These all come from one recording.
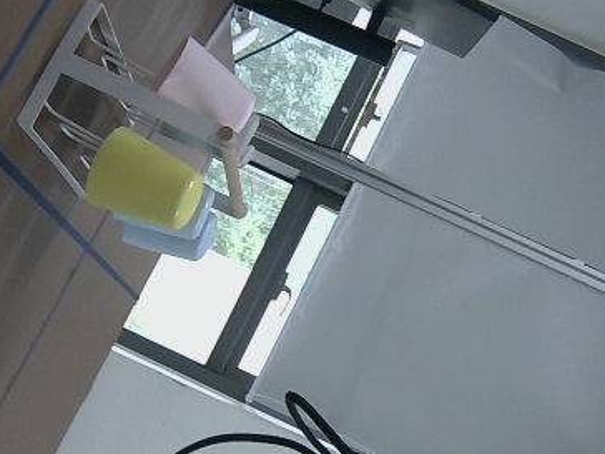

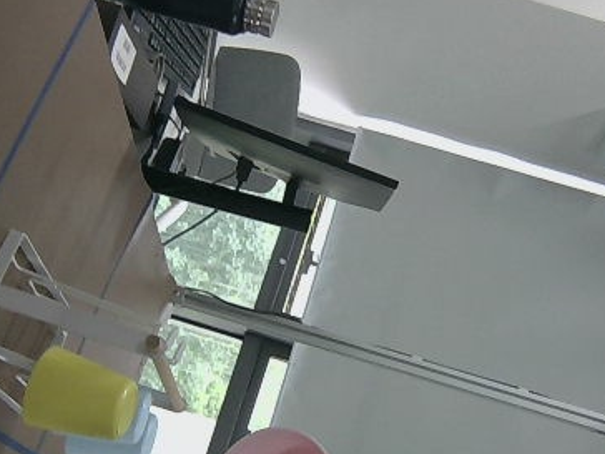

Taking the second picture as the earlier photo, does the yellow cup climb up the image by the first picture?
yes
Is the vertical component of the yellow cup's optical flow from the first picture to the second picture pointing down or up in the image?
down
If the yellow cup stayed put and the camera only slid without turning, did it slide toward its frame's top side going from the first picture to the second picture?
yes
